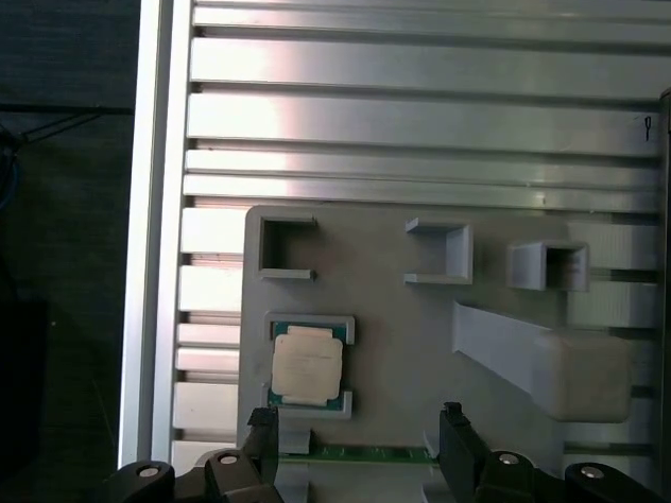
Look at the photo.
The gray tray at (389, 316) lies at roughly 28.1 cm from the camera.
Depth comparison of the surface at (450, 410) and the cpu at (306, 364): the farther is the cpu at (306, 364).
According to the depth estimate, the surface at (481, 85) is 29.4 cm from the camera.
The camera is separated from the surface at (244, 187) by 29.2 cm.
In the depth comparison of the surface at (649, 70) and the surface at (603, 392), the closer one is the surface at (603, 392).
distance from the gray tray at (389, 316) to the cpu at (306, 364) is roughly 6.3 cm
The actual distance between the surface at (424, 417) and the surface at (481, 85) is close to 23.1 cm.
